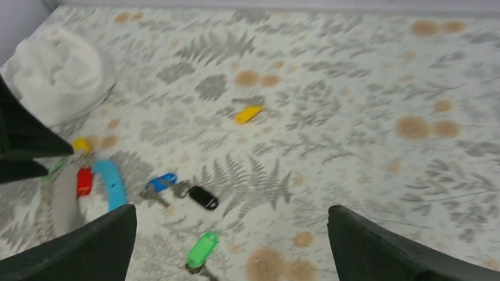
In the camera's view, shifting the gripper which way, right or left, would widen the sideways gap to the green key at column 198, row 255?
right
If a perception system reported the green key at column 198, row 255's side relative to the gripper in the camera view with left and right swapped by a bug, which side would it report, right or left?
right
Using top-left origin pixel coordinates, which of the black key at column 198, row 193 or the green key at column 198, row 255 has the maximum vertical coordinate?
the green key
